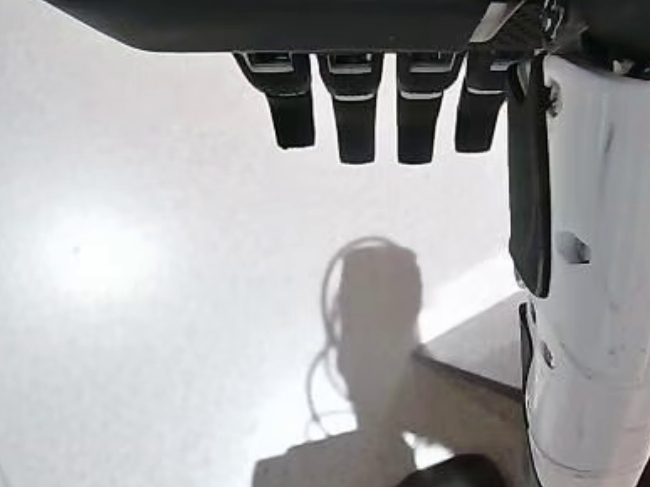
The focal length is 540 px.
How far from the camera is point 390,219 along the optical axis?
23.17 inches

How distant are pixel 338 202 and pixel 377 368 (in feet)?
0.588

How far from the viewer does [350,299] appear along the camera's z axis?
0.575m

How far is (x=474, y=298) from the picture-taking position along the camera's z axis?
1.848 ft

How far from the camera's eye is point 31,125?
0.643m

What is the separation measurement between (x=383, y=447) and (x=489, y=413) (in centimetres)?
10.9

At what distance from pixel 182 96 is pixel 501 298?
0.422 m

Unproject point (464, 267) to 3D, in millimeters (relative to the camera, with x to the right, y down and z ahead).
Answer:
(148, 26, 571)

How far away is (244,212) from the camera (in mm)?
603

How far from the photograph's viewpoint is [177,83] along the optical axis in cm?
64.1

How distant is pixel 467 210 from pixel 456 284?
0.082 metres

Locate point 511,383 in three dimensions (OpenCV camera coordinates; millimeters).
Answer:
(188, 141, 543)

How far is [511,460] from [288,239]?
1.031 ft

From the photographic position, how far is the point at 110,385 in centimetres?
57.7

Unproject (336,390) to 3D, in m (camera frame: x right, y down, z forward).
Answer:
(0.013, 0.145, 0.557)

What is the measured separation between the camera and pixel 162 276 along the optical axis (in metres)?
0.596

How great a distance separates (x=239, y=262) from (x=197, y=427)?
16.3cm

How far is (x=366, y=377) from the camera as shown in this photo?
55.8 centimetres
